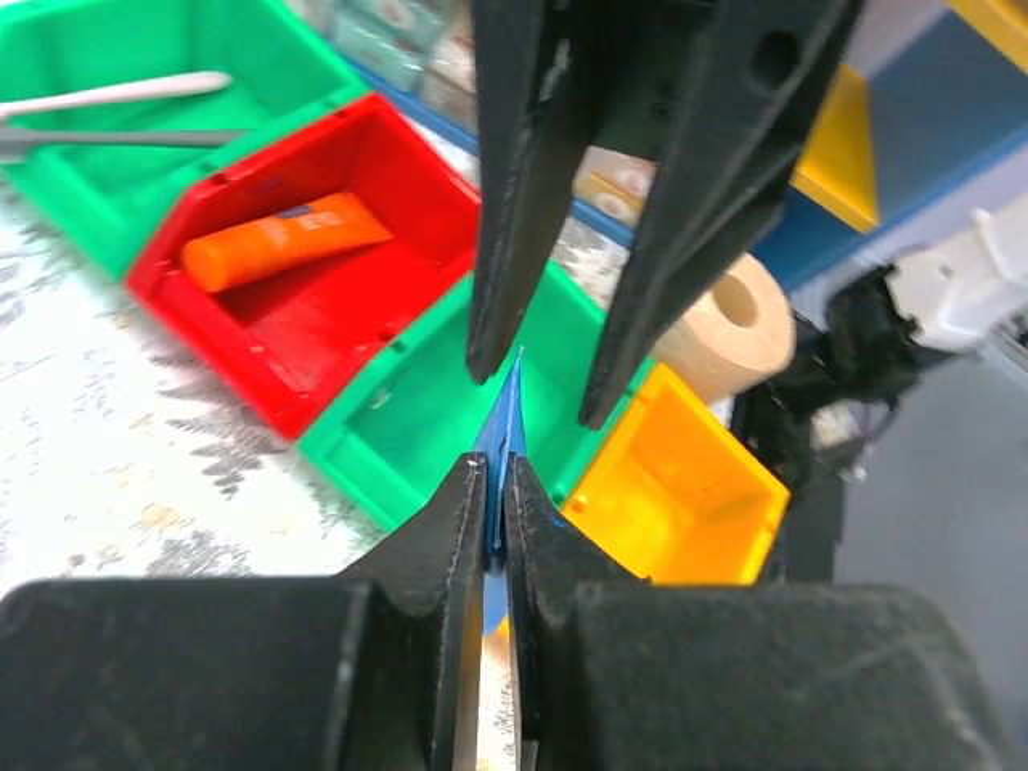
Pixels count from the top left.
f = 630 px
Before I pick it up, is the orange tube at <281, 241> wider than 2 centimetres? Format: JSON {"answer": true}
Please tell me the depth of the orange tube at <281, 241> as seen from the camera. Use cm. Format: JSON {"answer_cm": 34.7}
